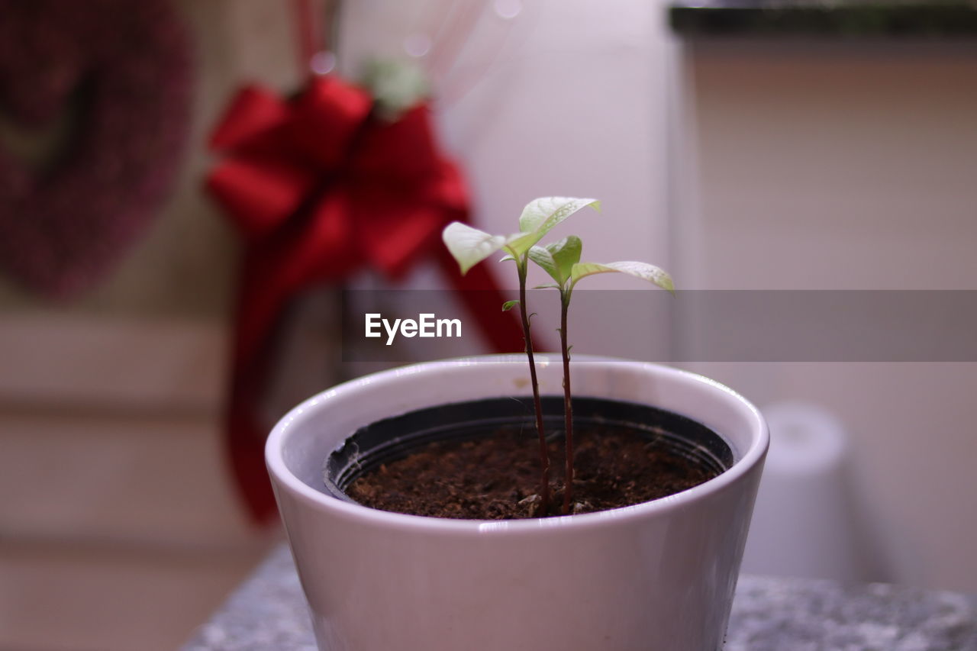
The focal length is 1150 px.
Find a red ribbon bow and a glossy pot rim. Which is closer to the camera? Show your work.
Red ribbon bow: pixel (328, 225), depth ≈ 64.9 cm
Glossy pot rim: pixel (503, 526), depth ≈ 28.6 cm
Comparison: 28.6 < 64.9
Closer: glossy pot rim
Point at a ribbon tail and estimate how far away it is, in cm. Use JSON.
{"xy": [266, 324], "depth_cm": 67.8}
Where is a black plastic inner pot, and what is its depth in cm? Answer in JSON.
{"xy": [513, 414], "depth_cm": 36.4}
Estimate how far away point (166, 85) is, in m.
0.687
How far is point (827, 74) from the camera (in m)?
0.634
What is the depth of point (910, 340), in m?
0.662
